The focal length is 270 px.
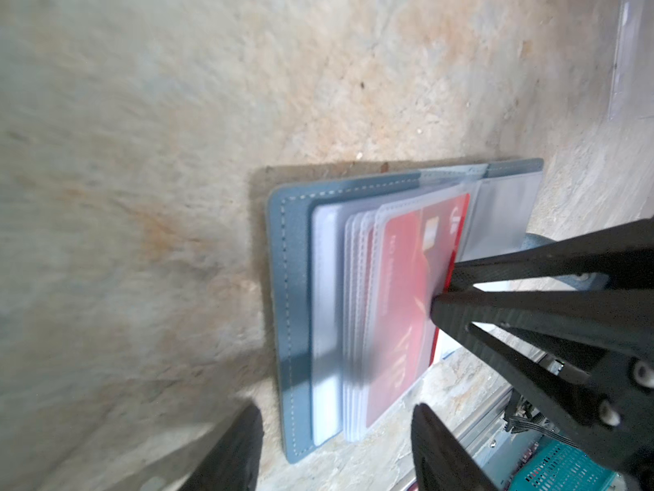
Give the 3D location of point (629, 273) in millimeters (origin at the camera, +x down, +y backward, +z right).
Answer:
(10, -96, 111)

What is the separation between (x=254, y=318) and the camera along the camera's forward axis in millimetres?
82

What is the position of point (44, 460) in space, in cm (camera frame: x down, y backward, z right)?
(4.6, -6.2, -6.5)

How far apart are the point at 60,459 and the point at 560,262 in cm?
16.5

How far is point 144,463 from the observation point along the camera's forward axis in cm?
7.6

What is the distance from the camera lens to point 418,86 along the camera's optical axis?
9.1 centimetres

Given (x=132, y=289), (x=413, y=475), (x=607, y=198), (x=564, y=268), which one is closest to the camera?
(x=132, y=289)

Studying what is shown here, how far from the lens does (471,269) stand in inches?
4.68

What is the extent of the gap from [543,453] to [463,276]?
0.743 meters

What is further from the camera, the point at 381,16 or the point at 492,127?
the point at 492,127

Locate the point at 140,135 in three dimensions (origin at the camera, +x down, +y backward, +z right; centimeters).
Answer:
(-2.0, -5.5, -3.6)

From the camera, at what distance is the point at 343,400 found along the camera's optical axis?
10.4 cm

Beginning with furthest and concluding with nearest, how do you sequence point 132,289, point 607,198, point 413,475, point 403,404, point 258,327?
point 607,198
point 413,475
point 403,404
point 258,327
point 132,289

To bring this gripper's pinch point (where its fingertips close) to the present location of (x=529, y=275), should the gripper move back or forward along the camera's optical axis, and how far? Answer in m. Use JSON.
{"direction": "forward", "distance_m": 0.020}

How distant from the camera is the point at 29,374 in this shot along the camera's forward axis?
0.056 metres

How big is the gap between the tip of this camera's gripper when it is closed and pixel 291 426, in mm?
19

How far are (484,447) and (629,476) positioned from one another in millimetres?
286

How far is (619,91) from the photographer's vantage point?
196mm

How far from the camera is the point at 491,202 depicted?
0.130 metres

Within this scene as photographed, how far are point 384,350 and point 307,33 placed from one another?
0.314ft

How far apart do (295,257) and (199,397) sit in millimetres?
48

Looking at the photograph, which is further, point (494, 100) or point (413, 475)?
point (413, 475)

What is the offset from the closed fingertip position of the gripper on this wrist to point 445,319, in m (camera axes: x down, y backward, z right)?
(-0.026, -0.025, 0.050)

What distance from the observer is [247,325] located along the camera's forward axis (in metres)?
0.082

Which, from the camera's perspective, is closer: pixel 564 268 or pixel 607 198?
pixel 564 268

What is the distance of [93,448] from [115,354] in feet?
0.084

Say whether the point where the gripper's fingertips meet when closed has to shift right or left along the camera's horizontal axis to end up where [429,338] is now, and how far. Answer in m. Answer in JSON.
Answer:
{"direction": "right", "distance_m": 0.047}
